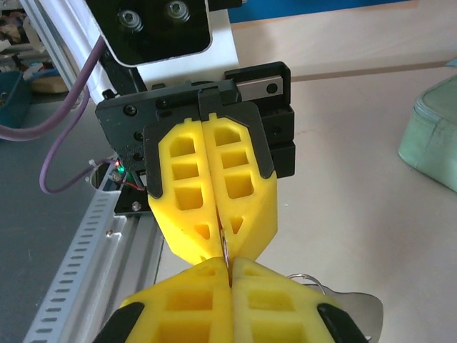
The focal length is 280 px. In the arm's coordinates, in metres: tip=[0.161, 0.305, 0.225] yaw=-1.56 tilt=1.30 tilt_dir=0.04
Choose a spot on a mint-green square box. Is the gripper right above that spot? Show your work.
Mint-green square box: pixel (433, 136)
Spot straight below the gripper: (231, 271)
Offset right in the picture ≈ 0.247 m
Offset up in the picture ≈ 0.247 m
Picture right, in the arm's axes = (cos(yaw), sin(yaw)) = (cos(-1.56), sin(-1.56)) = (0.011, -1.000)
Picture up, in the arm's axes = (-sin(yaw), cos(yaw)) = (1.000, 0.011)
Move = offset right × picture right + offset up × picture up = 0.247 × (0.011, -1.000) + 0.247 × (1.000, 0.011) = (0.250, -0.244) m
Target = tip + move = (0.161, 0.305) + (0.250, -0.244) = (0.411, 0.061) m
Length of the move = √(0.250² + (-0.244)²) = 0.349 m
Lined up (within 0.02 m)? 0.349 ≥ 0.02, so no
